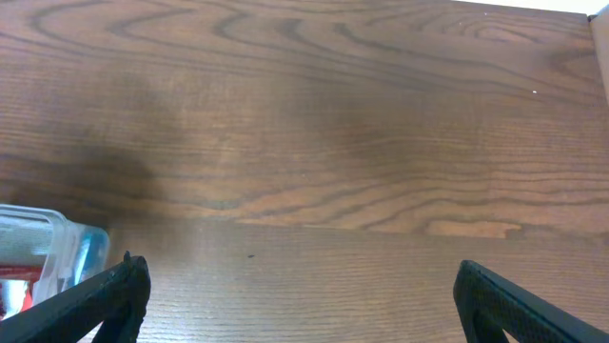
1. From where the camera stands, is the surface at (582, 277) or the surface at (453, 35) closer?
The surface at (582, 277).
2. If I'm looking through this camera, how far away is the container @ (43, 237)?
28.8 centimeters.
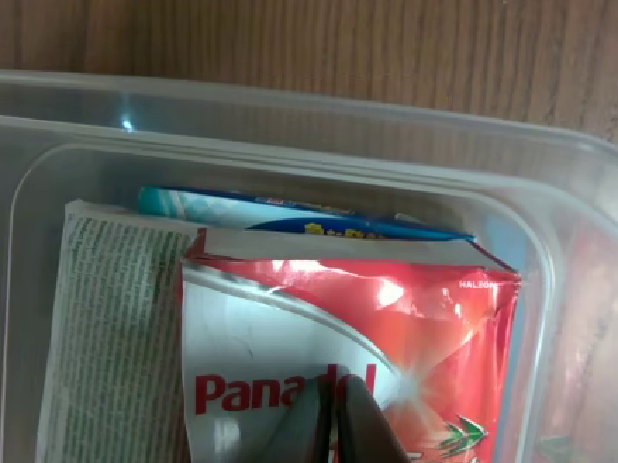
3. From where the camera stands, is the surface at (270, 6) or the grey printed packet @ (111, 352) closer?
The grey printed packet @ (111, 352).
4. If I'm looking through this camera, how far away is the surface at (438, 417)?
11.1 centimeters.
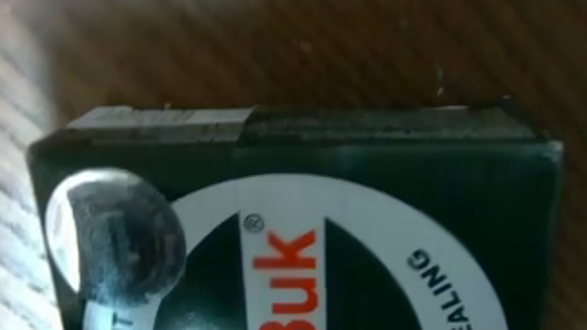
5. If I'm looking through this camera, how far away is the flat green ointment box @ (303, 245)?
6.9 centimeters.
